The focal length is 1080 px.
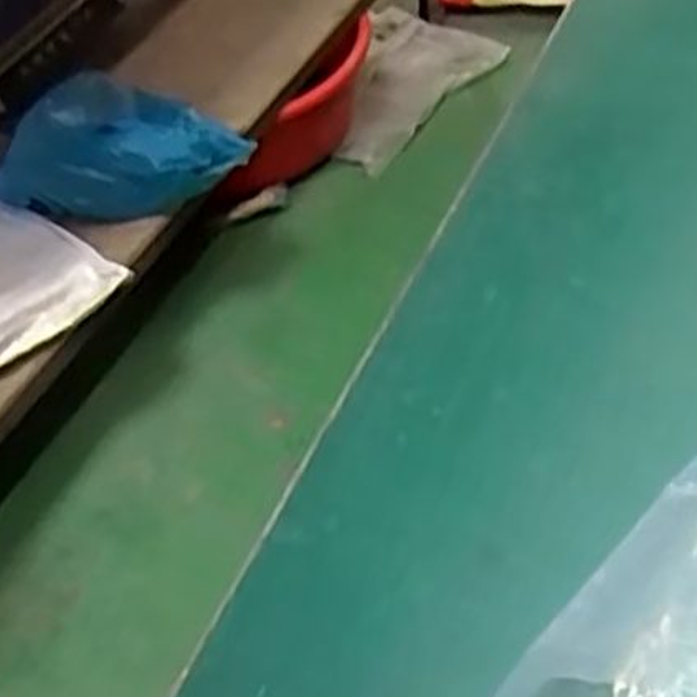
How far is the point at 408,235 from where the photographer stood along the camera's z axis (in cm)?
143.3

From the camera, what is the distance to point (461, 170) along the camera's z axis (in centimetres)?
147.5

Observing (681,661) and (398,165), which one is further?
(398,165)

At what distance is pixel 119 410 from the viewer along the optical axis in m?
1.326

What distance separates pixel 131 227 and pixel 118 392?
21.7 centimetres

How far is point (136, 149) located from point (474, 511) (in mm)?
975

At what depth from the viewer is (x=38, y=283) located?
1184 millimetres

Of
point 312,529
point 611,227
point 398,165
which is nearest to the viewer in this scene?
point 312,529

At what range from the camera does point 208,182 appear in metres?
1.226

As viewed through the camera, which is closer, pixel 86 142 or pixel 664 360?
pixel 664 360

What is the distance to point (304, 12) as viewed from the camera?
5.351 ft

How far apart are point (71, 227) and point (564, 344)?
3.181 ft

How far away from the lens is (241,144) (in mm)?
1252

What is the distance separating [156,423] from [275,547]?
99.8 centimetres

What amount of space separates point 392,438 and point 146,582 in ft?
3.004

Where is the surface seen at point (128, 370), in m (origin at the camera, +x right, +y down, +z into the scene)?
(-0.277, 0.029, 1.374)

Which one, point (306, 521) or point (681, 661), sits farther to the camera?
point (306, 521)

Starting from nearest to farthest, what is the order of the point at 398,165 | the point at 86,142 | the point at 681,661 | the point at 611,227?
the point at 681,661 < the point at 611,227 < the point at 86,142 < the point at 398,165

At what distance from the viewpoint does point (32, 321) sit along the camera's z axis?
113.2 centimetres

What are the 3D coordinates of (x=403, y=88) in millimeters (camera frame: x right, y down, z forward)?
(92, -429, 1795)

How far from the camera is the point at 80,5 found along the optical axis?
155.7 centimetres

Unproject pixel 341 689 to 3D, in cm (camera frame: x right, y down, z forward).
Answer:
(-0.2, 9.5, 29.9)

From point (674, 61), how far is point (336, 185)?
107.5cm
